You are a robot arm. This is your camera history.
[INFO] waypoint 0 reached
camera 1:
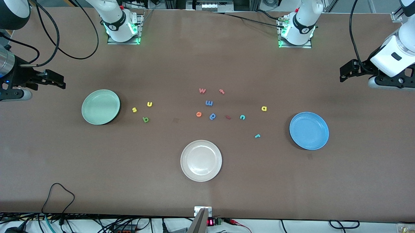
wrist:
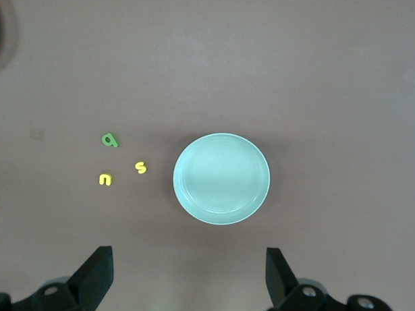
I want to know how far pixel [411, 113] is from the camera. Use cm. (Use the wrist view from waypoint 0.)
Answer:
about 52.2 cm
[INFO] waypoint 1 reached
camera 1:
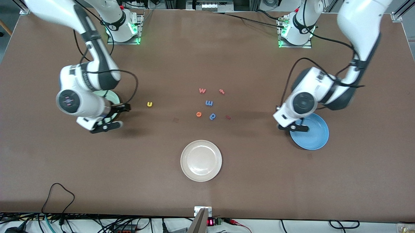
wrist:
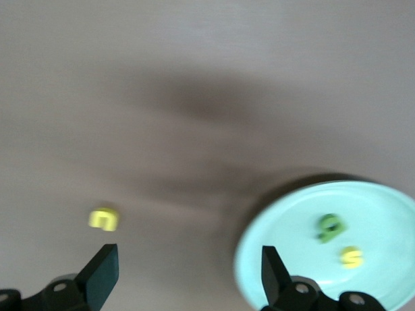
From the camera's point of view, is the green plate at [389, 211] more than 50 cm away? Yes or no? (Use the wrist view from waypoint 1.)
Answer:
no
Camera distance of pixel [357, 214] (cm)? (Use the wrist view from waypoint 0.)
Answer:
about 57.4 cm
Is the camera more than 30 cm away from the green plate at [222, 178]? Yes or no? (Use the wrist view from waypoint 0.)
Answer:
yes
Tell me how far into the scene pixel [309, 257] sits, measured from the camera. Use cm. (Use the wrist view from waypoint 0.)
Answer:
about 59.8 cm
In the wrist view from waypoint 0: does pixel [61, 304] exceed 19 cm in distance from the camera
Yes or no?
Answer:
no
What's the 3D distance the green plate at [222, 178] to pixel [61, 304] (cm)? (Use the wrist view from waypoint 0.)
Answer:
about 46.8 cm
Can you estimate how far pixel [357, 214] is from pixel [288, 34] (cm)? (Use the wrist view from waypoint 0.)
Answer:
about 41.1 cm
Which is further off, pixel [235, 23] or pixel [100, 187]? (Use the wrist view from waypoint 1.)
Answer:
pixel [100, 187]
